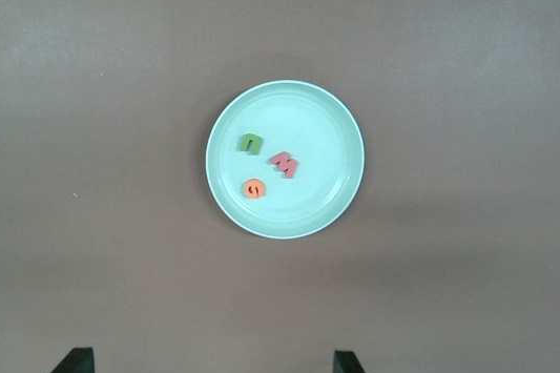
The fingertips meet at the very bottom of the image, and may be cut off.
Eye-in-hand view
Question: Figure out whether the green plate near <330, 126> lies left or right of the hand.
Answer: right

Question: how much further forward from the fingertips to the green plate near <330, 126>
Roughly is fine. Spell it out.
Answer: thirty-six centimetres

